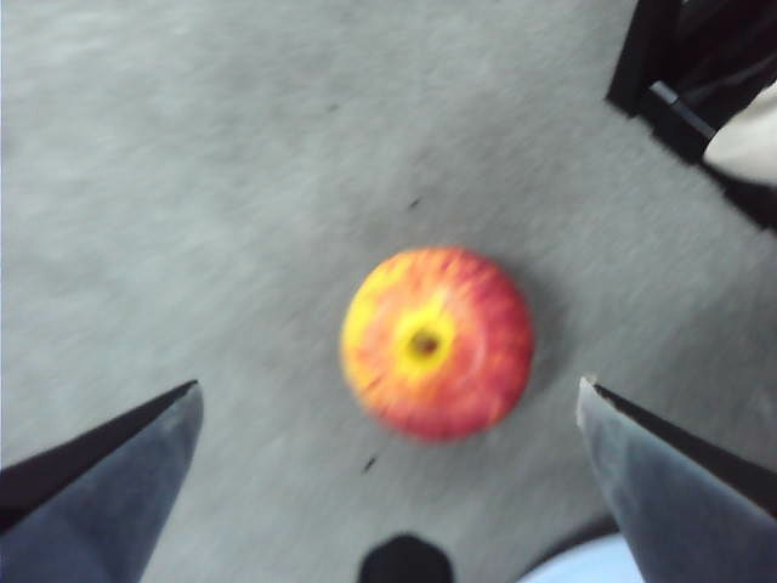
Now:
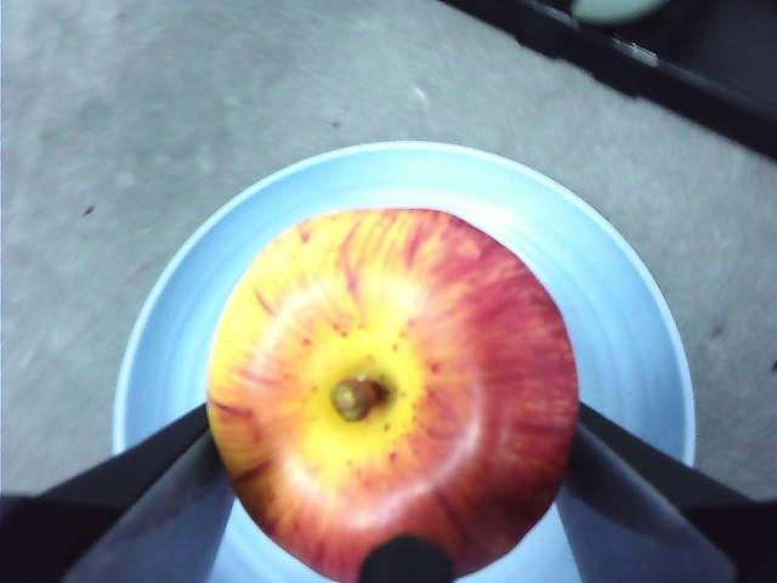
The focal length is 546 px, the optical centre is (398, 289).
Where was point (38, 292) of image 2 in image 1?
[324, 551]
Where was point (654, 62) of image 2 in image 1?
out of view
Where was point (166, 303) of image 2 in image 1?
out of view
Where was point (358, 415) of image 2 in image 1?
moved
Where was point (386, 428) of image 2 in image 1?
moved
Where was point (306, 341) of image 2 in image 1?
moved
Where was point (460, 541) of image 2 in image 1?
moved
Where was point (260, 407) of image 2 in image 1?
moved
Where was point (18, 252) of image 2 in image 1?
[306, 493]
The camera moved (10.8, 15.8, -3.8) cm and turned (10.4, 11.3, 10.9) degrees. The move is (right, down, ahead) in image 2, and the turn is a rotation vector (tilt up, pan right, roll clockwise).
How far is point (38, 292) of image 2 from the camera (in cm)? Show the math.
Same point in image 1: (324, 551)
Lens distortion: small
Without the rotation = (324, 551) rotated by (-10.4, -11.3, -10.9) degrees = (265, 723)
Shift in y = 723 − 292 = 431 px
Pixels from centre = 723 − 289 = 434 px
Depth = (focal length × move down − pixels from centre × move ahead) ÷ shift = (546 × 15.8 − 434 × (-3.8)) ÷ 431 = (8626.8 − (-1649.2)) ÷ 431 = 10276 ÷ 431 = 23.8 cm
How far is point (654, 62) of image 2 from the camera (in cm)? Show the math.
Same point in image 1: out of view, so can't triangulate
Depth ≈ 24.7 cm
